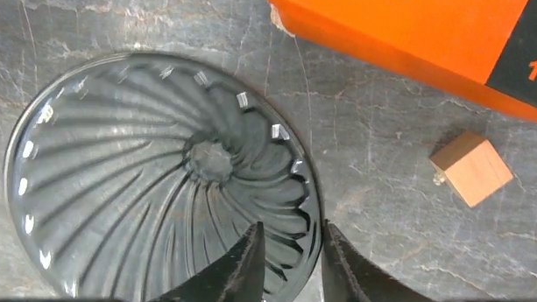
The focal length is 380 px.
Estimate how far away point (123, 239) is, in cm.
22.0
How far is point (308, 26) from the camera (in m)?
0.148
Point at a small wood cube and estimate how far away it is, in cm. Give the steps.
Pixel: (470, 168)
Opposite edges: (450, 141), (490, 194)
Apparent span = √((490 − 450)² + (194 − 141)²) = 66 px
True span ≈ 3.4 cm
Distance = focal length × true span ÷ apparent span = 380 × 3.4 ÷ 66 = 19.6 cm
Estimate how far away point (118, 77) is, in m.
0.192
